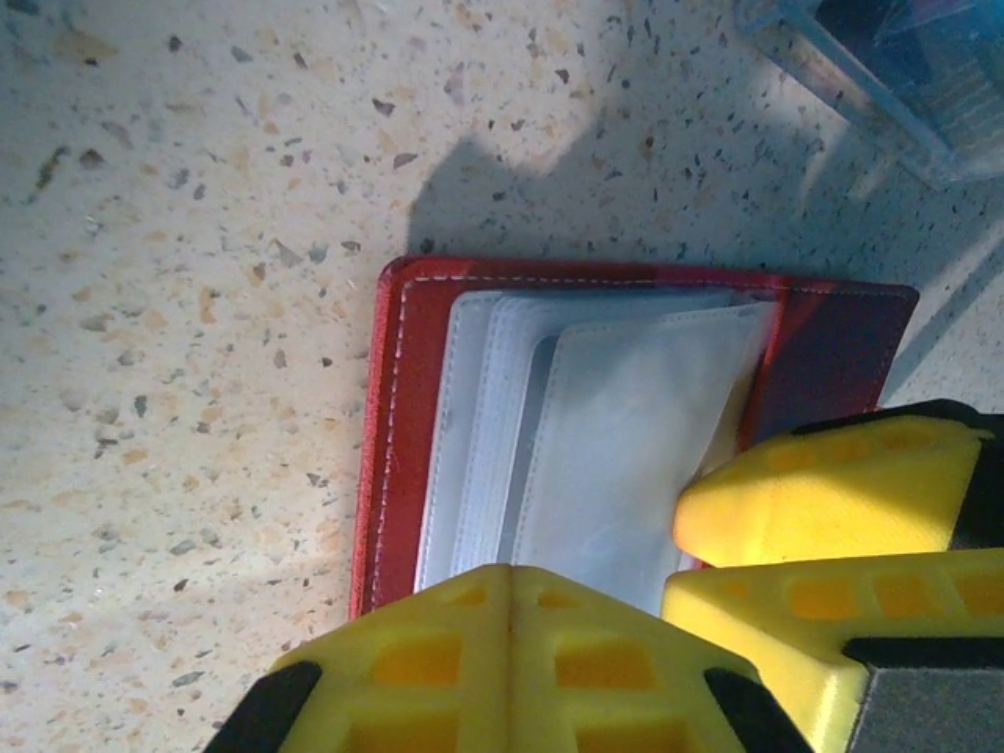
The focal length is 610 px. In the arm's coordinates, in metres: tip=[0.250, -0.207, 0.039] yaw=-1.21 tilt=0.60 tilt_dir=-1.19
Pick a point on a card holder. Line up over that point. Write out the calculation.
Card holder: at (392, 440)
Going straight down, the gripper lands at: (440, 521)
Gap right in the image ≈ -0.007 m
Gap up in the image ≈ 0.019 m
Image right, in the arm's axes = (cos(yaw), sin(yaw)) = (cos(-1.21), sin(-1.21)) = (0.353, -0.936)
Image up, in the arm's axes = (-sin(yaw), cos(yaw)) = (0.936, 0.353)
Move = gap right × image right + gap up × image up = -0.007 × (0.353, -0.936) + 0.019 × (0.936, 0.353) = (0.015, 0.013) m
Target = tip + move = (0.250, -0.207) + (0.015, 0.013) = (0.265, -0.194) m
Distance to move = √(0.015² + 0.013²) = 0.01985 m
Lined up to begin with (within 0.02 m)? 0.01985 < 0.02, so yes
